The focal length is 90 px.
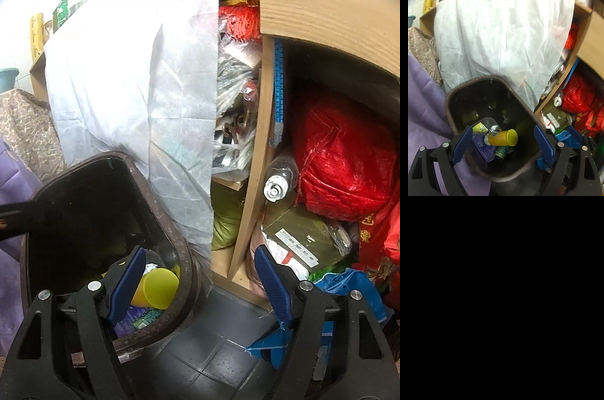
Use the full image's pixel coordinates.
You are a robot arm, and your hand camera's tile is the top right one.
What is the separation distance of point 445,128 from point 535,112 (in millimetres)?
409

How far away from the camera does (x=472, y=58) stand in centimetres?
33.4

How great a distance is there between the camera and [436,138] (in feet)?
0.430

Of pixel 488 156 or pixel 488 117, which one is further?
pixel 488 117

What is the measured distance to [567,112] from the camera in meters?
0.438

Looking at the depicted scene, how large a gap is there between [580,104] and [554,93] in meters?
0.143

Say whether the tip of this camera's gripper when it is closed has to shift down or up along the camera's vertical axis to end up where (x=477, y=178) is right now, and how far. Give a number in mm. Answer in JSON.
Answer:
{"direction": "down", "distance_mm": 155}

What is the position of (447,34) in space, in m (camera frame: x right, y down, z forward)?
(-0.303, -0.340, 0.328)

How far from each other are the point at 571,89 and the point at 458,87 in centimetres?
43.3

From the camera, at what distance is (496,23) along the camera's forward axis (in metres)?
0.217

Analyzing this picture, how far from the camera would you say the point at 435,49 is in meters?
0.609

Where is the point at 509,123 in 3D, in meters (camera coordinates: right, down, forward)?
(0.014, 0.109, 0.389)

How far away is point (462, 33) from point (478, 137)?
493 millimetres

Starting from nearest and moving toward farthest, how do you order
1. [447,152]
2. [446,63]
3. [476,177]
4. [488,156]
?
[447,152]
[476,177]
[488,156]
[446,63]

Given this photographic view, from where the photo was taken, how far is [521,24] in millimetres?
192

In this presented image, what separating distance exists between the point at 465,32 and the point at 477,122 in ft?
1.532

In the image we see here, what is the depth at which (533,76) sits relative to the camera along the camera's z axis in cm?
26.5

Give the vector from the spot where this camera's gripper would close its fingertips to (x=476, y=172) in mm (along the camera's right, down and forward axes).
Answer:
(-56, 118, 12)

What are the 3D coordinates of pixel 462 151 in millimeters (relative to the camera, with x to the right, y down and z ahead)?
(-43, 54, 75)

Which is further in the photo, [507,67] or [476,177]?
[507,67]

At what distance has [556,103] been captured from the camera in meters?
0.332

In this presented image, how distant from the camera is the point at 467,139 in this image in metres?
0.090

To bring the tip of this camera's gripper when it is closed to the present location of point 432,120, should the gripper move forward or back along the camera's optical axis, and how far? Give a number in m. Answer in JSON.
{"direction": "forward", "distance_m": 0.038}

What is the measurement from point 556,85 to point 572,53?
0.138 m

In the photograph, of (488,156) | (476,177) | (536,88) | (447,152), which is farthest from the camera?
(488,156)

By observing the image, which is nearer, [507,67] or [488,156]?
[507,67]

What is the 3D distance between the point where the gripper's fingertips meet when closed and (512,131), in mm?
235
